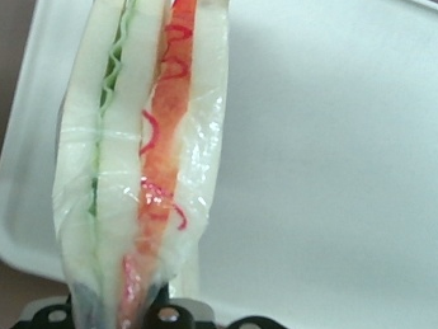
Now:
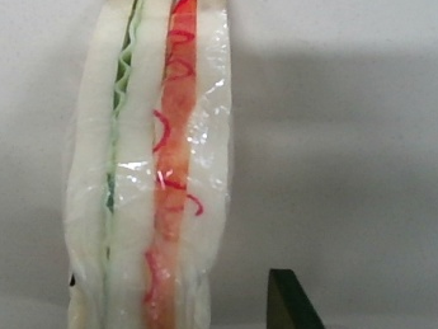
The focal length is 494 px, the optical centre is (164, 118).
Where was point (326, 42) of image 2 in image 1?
[398, 108]
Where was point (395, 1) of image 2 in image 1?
out of view
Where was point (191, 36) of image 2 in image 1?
moved
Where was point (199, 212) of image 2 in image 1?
moved
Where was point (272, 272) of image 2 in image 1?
on the gripper
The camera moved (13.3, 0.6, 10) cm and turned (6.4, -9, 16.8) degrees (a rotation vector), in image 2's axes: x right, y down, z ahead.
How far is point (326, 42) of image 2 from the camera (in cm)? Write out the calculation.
In image 1: (398, 108)
Lens distortion: small
Without the rotation = (398, 108) rotated by (-6.4, 9, -16.8) degrees = (493, 79)
Disparity in x = 493 - 326 = 167 px
Pixels from centre = 493 - 164 = 329 px
Depth = (focal length · move right - pixels from centre · move ahead) / disparity = (494 · 13.3 - 329 · 10) / 167 = (6570.2 - 3290) / 167 = 3280.2 / 167 = 19.6 cm
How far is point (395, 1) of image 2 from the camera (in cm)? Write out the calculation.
In image 1: out of view, so can't triangulate
Depth by eye ≈ 18.9 cm
